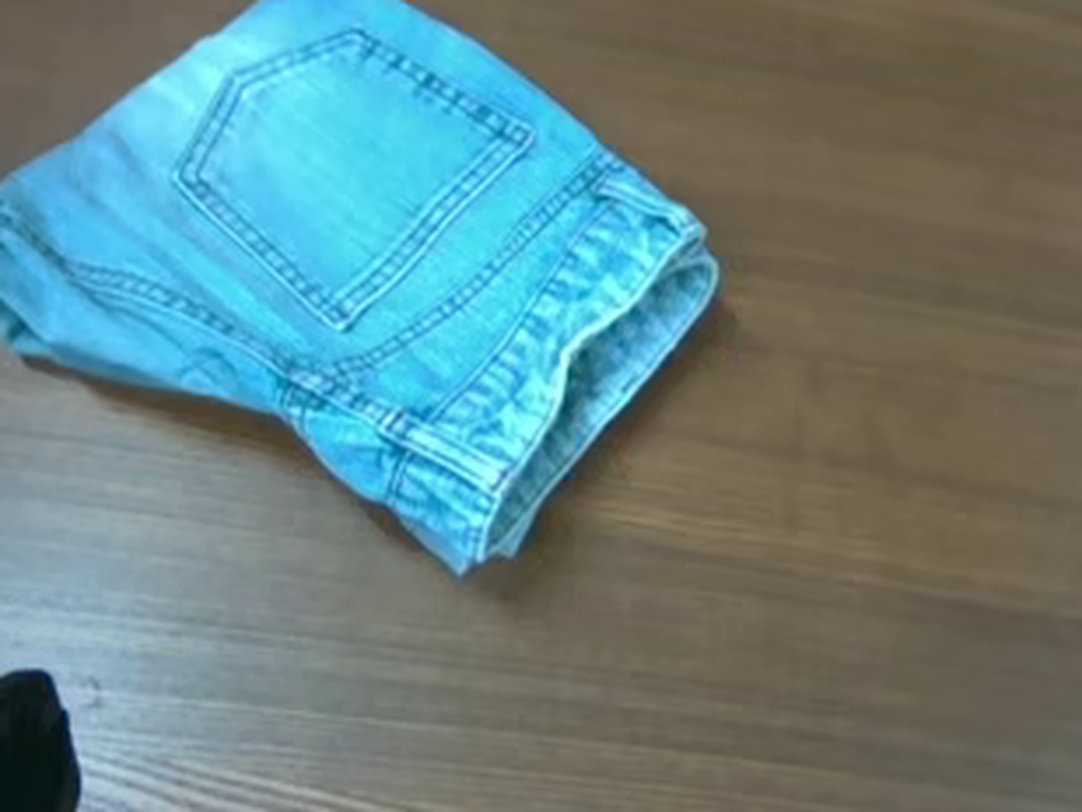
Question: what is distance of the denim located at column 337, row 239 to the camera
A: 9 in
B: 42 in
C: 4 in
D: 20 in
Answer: D

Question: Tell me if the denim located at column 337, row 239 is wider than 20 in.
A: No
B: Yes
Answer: A

